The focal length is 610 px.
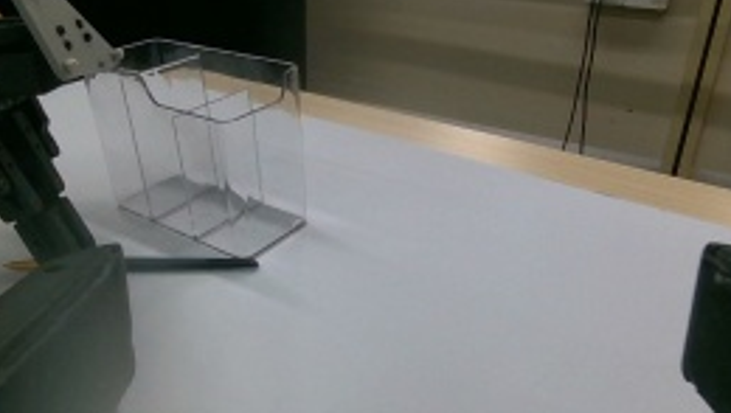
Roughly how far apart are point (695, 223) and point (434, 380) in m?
0.219

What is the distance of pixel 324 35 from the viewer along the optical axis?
176.4 cm

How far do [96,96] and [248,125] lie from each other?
0.113 metres

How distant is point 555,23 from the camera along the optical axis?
1429 millimetres

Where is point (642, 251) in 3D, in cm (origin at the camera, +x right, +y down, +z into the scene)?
(15.9, 2.6, 35.3)

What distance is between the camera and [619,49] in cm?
139.4

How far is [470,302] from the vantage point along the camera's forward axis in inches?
12.32

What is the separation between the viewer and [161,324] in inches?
11.80

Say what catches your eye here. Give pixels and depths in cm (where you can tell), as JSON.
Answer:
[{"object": "clear plastic divided box", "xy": [206, 147]}, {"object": "dark pencil", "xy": [178, 265], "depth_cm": 34.5}]

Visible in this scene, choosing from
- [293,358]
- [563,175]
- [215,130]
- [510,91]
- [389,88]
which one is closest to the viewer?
[293,358]

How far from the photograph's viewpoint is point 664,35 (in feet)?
4.409

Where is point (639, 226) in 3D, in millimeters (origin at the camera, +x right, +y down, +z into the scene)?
(168, 12, 379)

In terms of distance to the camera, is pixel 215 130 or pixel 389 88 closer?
pixel 215 130

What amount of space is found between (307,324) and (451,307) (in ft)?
0.239

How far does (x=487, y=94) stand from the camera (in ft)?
5.173

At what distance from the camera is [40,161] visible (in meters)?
0.328

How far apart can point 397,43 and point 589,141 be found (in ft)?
1.824

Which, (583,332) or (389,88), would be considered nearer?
(583,332)
